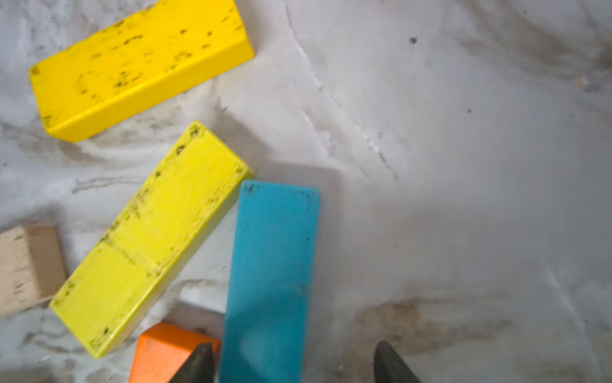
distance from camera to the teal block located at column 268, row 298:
0.10 meters
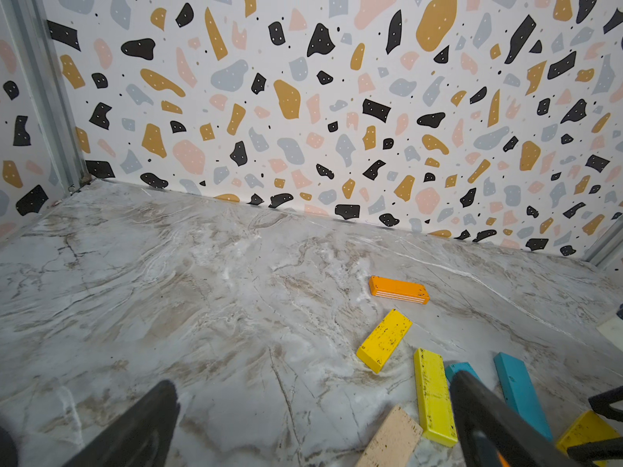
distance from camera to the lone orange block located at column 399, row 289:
0.39 meters
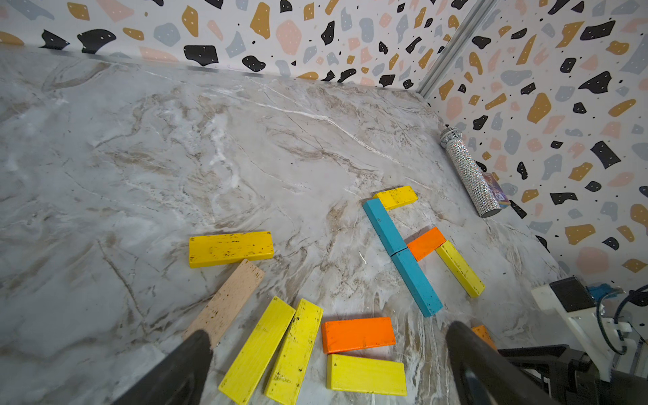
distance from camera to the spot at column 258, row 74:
0.48 meters
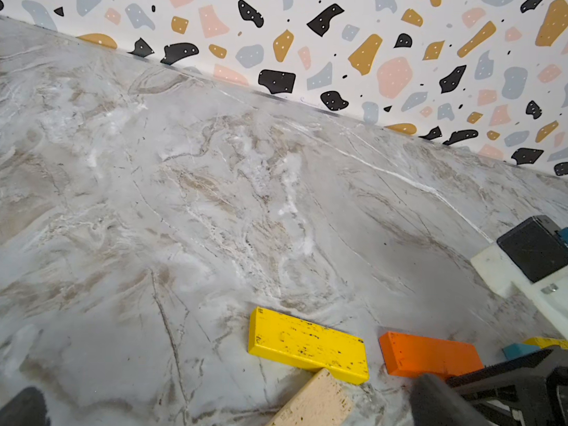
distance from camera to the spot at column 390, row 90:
0.57 meters
